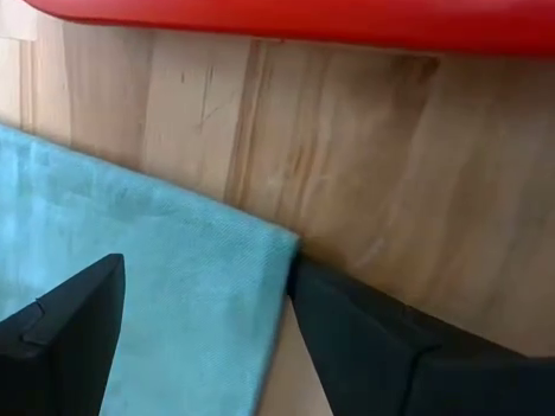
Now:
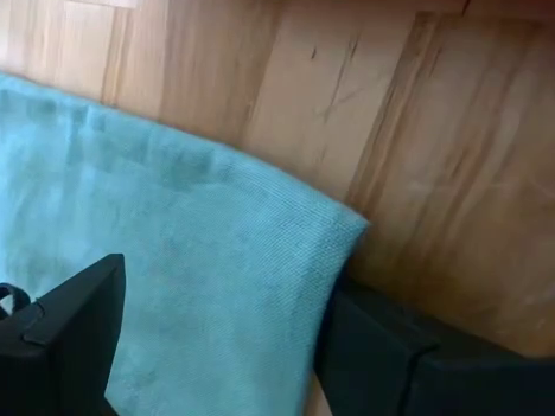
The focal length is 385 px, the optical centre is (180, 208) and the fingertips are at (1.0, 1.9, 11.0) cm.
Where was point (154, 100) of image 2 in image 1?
[65, 123]
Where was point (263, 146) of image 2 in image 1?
[157, 157]
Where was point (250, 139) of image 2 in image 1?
[146, 152]
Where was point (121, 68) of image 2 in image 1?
[33, 95]
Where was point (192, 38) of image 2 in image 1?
[87, 67]
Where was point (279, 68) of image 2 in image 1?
[158, 90]
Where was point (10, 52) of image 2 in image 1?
out of view
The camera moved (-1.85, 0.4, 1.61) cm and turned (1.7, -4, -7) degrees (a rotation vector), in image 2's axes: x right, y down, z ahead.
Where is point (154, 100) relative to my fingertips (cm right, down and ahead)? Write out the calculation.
Same point in image 1: (65, 123)
Lens distortion: small
Without the rotation = (65, 123) rotated by (-1.7, 4, 7) degrees = (104, 125)
Parallax in x = 104 − 154 = -50 px
Pixels from centre = 104 − 180 = -76 px
Depth = (focal length × move right − pixels from centre × move ahead) ÷ parallax = (385 × (-1.85) − (-76) × 1.61) ÷ (-50) = (-712.25 − (-122.36)) ÷ (-50) = -589.89 ÷ (-50) = 11.8 cm
Right of the camera = (x − centre x) × depth ÷ focal length = (154 − 180) × 11.8 ÷ 385 = -0.8 cm
Down from the camera = (y − centre y) × depth ÷ focal length = (100 − 208) × 11.8 ÷ 385 = -3.3 cm
Offset = (right, down, depth) − fingertips = (-0.8, -3.3, 11.8) − (1.0, 1.9, 11.0) = (-1.8, -5.2, 0.8) cm
Between the fingers? no
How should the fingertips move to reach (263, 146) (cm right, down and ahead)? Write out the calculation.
Same point in image 1: (157, 157)
Lens distortion: small
Without the rotation = (157, 157) rotated by (-1.7, 4, 7) degrees = (190, 168)
Parallax in x = 190 − 263 = -73 px
Pixels from centre = 190 − 180 = 10 px
Depth = (focal length × move right − pixels from centre × move ahead) ÷ parallax = (385 × (-1.85) − 10 × 1.61) ÷ (-73) = (-712.25 − 16.1) ÷ (-73) = -728.35 ÷ (-73) = 10.0 cm
Right of the camera = (x − centre x) × depth ÷ focal length = (263 − 180) × 10.0 ÷ 385 = 2.2 cm
Down from the camera = (y − centre y) × depth ÷ focal length = (146 − 208) × 10.0 ÷ 385 = -1.6 cm
Offset = (right, down, depth) − fingertips = (2.2, -1.6, 10.0) − (1.0, 1.9, 11.0) = (1.2, -3.5, -1.0) cm
Between the fingers? no
